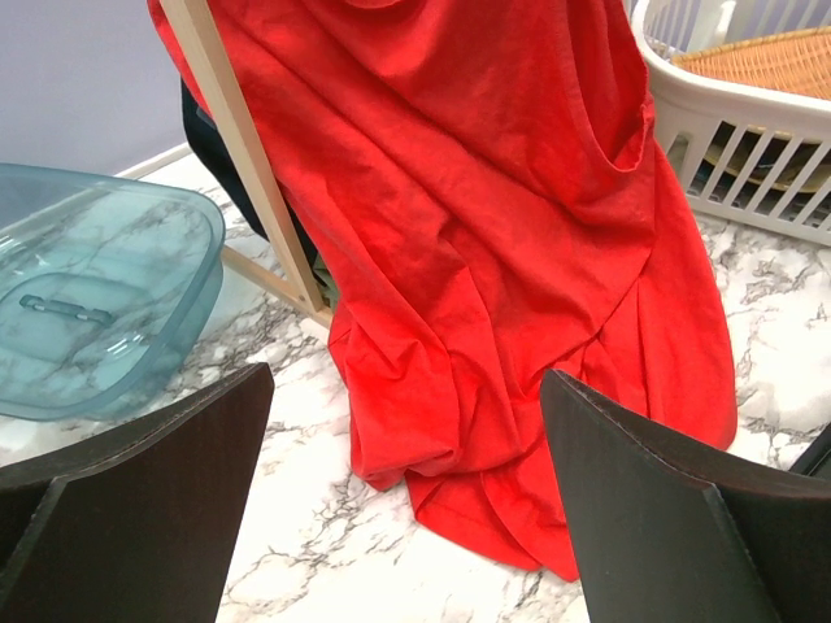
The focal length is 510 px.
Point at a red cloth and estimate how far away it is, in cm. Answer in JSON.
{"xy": [471, 169], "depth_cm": 37.4}
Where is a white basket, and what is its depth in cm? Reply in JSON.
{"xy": [714, 122], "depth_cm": 45.0}
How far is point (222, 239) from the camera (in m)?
0.464
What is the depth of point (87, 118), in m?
0.596
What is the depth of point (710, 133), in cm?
46.2
